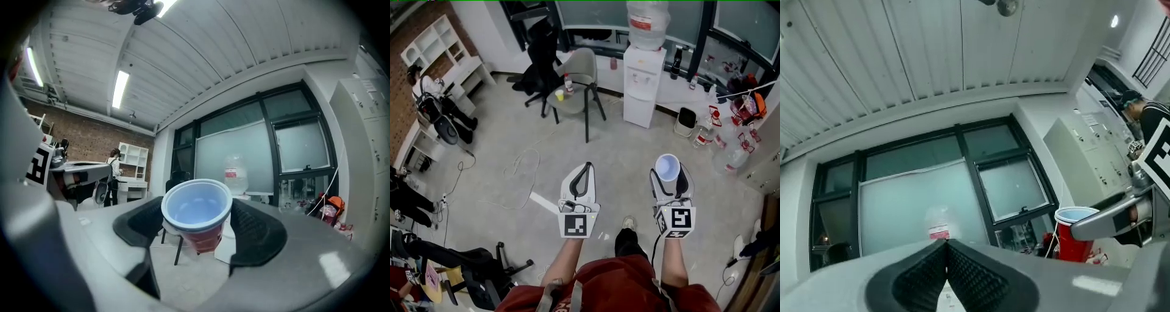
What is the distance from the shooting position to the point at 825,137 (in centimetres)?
146.3

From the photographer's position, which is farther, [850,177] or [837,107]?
[850,177]

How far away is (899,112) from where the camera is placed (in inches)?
69.52

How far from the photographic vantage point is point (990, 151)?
85.76 inches

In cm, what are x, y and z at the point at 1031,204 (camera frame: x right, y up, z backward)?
(73.1, -60.1, -175.0)

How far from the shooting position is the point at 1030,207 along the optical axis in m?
1.730

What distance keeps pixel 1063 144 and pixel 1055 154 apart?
182 millimetres

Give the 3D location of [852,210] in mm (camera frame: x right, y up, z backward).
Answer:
(-1566, -690, -1316)

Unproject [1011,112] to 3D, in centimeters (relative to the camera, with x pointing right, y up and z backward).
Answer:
(60.4, 71.8, -234.9)

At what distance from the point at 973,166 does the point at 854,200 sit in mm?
1679

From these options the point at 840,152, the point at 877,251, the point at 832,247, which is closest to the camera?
the point at 832,247

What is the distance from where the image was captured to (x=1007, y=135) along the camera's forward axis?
93.21 inches

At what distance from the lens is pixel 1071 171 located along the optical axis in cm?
146.1

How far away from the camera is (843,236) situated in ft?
3.997

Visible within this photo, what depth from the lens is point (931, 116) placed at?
1.882m

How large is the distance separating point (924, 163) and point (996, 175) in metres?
1.039

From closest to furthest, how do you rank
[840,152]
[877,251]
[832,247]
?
[832,247]
[877,251]
[840,152]

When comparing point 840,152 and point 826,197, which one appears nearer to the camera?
point 826,197

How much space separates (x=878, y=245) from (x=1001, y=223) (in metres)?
1.518

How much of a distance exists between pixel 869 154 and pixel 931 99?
4.397 ft

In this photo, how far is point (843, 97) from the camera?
1.285 metres

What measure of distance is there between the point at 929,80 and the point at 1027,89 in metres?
1.501

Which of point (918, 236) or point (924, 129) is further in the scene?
point (924, 129)
